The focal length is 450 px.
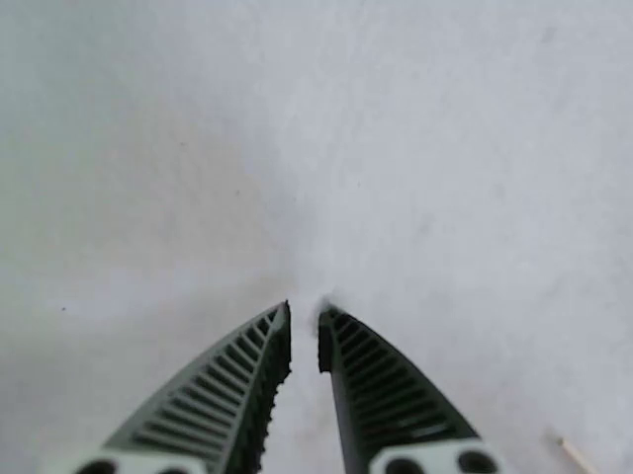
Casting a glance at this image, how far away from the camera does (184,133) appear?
13.8 centimetres

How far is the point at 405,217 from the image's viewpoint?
0.468 feet

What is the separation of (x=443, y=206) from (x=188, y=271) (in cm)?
8.4

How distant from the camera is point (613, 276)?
146mm

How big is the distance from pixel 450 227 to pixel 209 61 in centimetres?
9.1

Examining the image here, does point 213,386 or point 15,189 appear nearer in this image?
point 213,386

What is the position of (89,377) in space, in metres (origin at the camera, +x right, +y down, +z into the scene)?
(-0.074, 0.045, 0.145)

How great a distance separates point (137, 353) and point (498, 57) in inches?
5.79

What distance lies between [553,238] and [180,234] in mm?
119

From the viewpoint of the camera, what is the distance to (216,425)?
85 mm

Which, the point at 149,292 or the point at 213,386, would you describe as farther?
the point at 149,292

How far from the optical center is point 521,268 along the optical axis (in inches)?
5.72

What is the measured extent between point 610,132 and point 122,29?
15.5 cm

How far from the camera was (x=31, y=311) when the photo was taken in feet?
0.467

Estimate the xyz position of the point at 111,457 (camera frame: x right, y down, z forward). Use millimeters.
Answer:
(-34, 36, 73)

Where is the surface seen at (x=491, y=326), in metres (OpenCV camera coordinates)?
(0.057, 0.029, 0.147)

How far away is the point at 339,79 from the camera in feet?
0.453

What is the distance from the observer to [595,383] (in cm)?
15.0

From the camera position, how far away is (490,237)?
0.144 meters

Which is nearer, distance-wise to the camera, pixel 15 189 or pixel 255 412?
pixel 255 412
